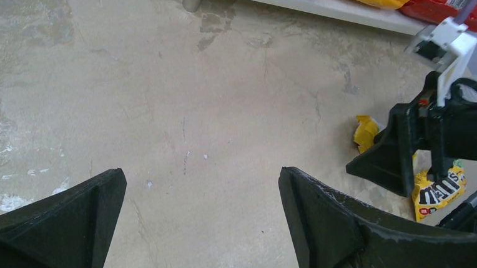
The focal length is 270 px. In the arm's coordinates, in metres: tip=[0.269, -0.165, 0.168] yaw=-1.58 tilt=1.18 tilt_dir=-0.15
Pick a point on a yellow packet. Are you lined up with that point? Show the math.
Yellow packet: pixel (432, 194)
Going straight down, the gripper lands at: (162, 196)
Error right in the picture: about 0.384 m
Error up in the picture: about 0.011 m
Picture right, in the arm's axes = (cos(yaw), sin(yaw)) = (cos(-1.58), sin(-1.58)) = (-0.009, -1.000)
Picture up, in the arm's axes = (-sin(yaw), cos(yaw)) = (1.000, -0.009)
Move = error right * picture right + error up * picture up = 0.384 * (-0.009, -1.000) + 0.011 * (1.000, -0.009) = (0.008, -0.384) m
Target = tip + move = (0.269, -0.165) + (0.008, -0.384) = (0.277, -0.549) m
Length of the move = sqrt(0.008^2 + (-0.384)^2) = 0.384 m
Lined up (within 0.02 m)? 0.384 >= 0.02, so no
